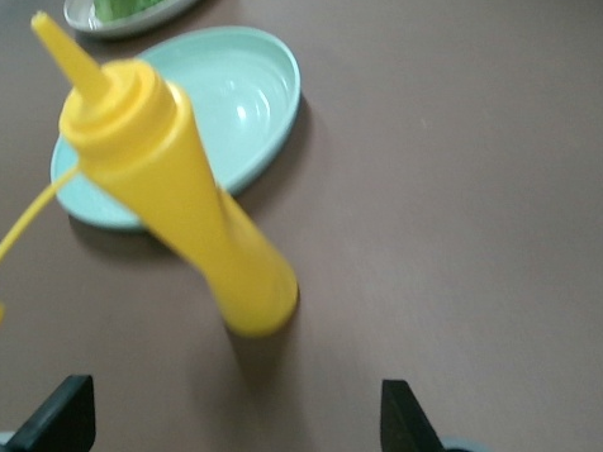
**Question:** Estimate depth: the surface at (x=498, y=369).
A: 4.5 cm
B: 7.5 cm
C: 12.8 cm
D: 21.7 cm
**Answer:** D

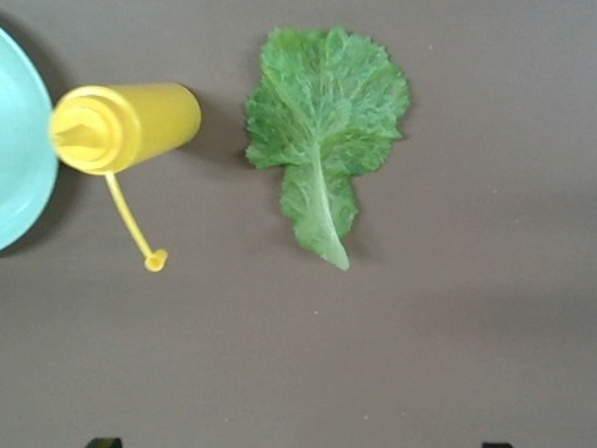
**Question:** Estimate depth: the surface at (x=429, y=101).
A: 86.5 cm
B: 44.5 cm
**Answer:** B

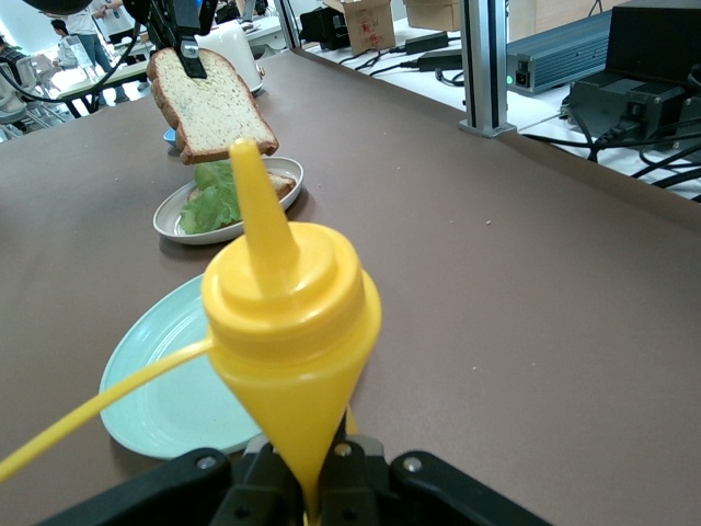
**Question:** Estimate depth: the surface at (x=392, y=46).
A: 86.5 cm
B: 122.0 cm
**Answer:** B

